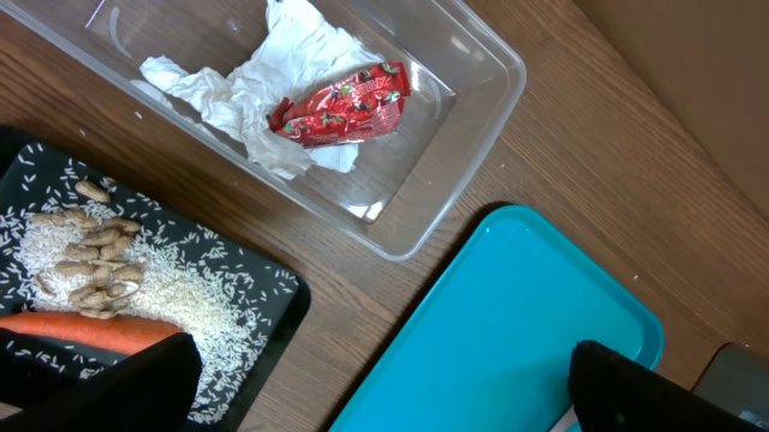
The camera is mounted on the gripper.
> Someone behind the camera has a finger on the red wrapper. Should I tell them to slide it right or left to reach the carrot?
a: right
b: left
b
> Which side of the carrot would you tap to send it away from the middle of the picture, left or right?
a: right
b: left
a
